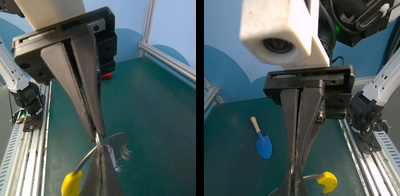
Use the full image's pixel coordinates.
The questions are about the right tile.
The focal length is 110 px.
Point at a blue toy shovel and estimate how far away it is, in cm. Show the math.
Position in the image: (263, 146)
Edges: (253, 116), (268, 158)
Apparent size = √((268 - 253)² + (158 - 116)²) = 45 px
Physical size ≈ 19.9 cm
Distance from the camera = focal length × physical size / apparent size = 110 × 19.9 / 45 = 48.6 cm
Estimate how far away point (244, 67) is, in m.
0.58
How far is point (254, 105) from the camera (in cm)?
63.6
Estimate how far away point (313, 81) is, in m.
0.12
